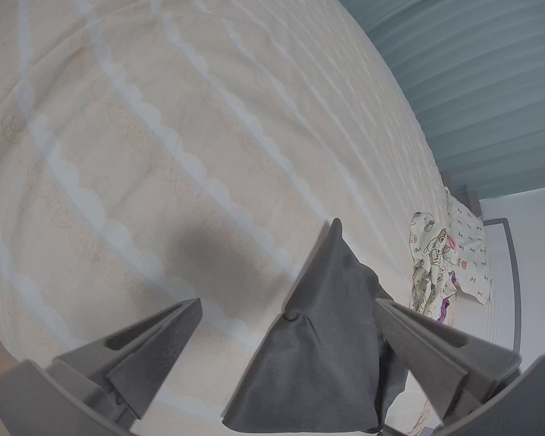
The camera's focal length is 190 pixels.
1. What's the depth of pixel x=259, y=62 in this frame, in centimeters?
19.5 cm
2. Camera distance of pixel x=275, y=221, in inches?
7.0 in
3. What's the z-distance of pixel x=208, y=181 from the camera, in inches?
5.8 in
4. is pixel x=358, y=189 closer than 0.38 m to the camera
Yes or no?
Yes
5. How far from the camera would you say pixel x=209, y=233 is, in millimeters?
142 mm
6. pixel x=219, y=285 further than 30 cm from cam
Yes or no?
No
